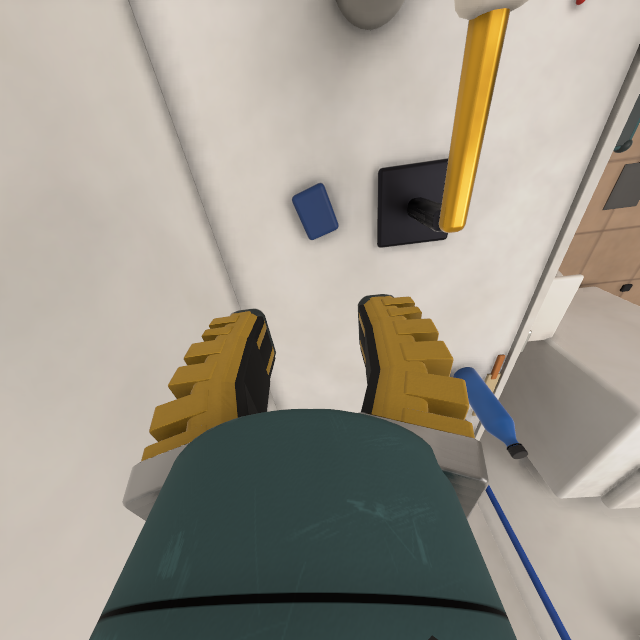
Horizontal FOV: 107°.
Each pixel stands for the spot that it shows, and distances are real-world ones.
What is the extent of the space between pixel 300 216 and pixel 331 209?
54mm

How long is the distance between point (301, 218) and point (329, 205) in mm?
52

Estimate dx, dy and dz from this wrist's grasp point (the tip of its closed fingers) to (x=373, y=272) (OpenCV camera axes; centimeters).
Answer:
(11.4, -10.8, 37.0)

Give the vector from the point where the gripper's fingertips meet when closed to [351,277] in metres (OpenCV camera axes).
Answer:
(0.069, -0.099, 0.376)

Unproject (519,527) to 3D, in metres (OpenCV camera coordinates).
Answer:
(0.988, 1.028, 1.170)

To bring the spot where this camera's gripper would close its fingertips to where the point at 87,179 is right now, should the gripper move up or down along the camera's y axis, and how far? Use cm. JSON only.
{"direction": "up", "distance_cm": 13.8}

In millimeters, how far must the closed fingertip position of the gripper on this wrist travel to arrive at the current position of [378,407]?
59

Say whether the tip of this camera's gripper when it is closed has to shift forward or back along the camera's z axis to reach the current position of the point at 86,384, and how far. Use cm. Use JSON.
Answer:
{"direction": "forward", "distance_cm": 7.7}

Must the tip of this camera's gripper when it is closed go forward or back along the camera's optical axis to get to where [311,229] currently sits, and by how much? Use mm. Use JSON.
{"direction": "forward", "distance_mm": 300}

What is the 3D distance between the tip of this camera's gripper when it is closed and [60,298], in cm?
21.1

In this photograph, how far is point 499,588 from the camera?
3.263 feet

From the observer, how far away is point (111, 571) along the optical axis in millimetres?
199

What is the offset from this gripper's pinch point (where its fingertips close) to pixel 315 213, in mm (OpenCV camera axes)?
(-5, -192, 286)

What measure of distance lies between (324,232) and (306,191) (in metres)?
0.071

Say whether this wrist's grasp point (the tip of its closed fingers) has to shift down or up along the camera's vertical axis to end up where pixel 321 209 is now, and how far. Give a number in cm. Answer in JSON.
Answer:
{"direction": "up", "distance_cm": 19.7}

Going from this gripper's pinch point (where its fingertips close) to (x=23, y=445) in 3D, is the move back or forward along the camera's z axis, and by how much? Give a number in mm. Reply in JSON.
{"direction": "forward", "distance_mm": 36}

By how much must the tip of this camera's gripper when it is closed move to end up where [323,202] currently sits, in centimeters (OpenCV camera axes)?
(0.9, -20.6, 27.7)

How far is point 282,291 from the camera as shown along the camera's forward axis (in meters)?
0.510

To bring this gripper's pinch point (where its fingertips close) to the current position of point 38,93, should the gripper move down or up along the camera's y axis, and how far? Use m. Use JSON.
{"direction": "up", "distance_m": 0.186}

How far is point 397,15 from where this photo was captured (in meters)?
0.297
